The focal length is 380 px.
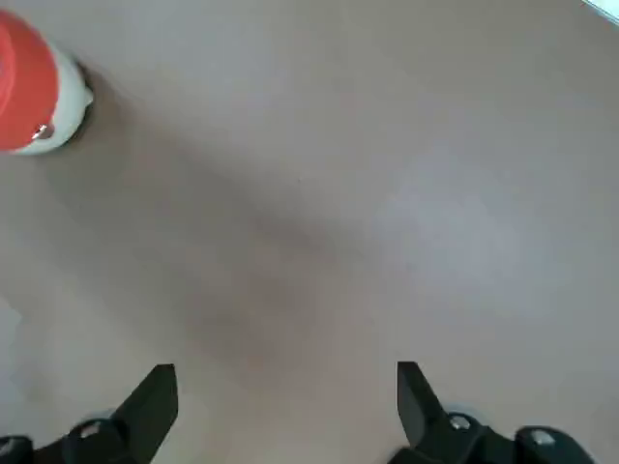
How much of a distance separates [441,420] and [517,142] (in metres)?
0.454

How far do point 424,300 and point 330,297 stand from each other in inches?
4.91

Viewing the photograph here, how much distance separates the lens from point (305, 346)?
0.527m

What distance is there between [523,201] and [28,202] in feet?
2.472

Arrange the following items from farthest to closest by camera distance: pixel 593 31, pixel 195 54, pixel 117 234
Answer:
pixel 117 234 > pixel 195 54 > pixel 593 31

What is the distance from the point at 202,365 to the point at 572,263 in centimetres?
51.9

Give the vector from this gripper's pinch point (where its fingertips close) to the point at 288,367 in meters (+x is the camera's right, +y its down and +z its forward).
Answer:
(-0.023, 0.137, 0.377)

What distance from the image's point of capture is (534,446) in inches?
3.44

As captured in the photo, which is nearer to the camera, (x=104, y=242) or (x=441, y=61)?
(x=441, y=61)

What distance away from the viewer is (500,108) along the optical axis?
18.30 inches

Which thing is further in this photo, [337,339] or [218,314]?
[218,314]

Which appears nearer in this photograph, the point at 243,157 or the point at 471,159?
the point at 471,159

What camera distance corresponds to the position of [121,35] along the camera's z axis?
1.890ft

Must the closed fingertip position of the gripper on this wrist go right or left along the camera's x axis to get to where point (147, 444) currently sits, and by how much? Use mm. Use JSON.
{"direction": "left", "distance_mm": 43}

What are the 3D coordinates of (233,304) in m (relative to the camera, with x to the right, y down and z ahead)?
(-0.113, 0.104, 0.548)

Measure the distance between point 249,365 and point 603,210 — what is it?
1.648ft

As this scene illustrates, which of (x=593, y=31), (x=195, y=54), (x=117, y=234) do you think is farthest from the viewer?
(x=117, y=234)

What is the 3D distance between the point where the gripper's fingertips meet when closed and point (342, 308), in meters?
0.365

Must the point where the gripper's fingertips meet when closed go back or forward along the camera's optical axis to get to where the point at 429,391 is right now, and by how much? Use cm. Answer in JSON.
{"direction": "back", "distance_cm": 3.9}

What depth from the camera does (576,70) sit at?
0.446 metres

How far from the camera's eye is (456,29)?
1.552 ft

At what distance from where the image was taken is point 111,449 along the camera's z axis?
89mm

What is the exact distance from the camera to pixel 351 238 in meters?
0.509

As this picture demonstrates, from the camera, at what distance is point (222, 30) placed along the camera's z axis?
54.0cm

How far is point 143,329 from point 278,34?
483mm

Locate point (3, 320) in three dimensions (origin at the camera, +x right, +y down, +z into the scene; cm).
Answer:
(-52.9, 14.9, 63.9)

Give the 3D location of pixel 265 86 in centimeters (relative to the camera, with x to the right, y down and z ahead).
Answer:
(-6.4, -20.9, 52.9)
